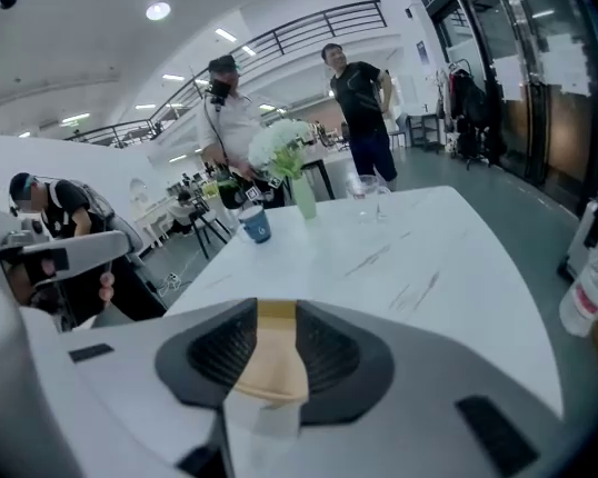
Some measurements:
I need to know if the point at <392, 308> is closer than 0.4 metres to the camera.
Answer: Yes.
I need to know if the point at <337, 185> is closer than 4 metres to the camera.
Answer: Yes.
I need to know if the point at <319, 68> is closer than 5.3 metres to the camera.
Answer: Yes.
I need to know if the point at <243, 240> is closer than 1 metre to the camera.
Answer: Yes.
